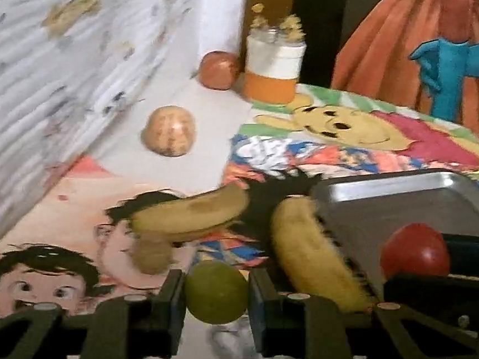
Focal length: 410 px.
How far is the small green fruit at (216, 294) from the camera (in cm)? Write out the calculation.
Physical size ≈ 2.3 cm
Endpoints: (216, 261), (216, 324)
Size in pixels = 324 - 261 = 63 px
Depth = focal length · physical size / size in pixels = 410 · 2.3 / 63 = 15.0 cm
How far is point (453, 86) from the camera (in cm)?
78.7
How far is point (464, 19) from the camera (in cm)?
71.5
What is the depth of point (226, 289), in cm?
14.1
